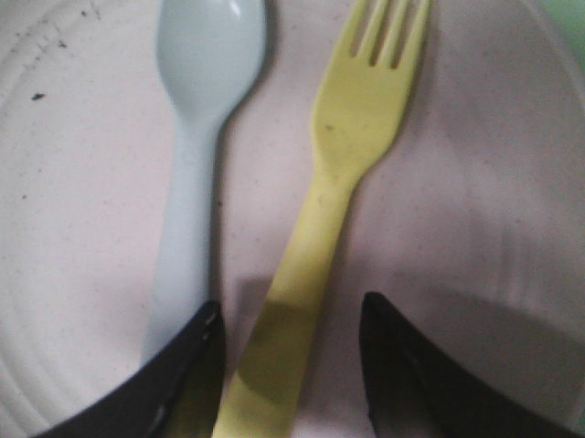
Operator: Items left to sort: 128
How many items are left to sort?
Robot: There are 128 items left to sort.
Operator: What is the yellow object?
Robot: A fork
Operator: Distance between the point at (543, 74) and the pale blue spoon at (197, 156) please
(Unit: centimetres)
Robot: Roughly 9.2 cm.
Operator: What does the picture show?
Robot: A yellow fork and a pale blue spoon lie on a pale, round-edged dish, with two dark gripper fingers in front.
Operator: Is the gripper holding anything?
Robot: No, its fingers look open and don't appear to be gripping anything.
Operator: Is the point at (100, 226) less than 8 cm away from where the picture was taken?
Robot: no
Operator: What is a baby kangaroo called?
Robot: A joey
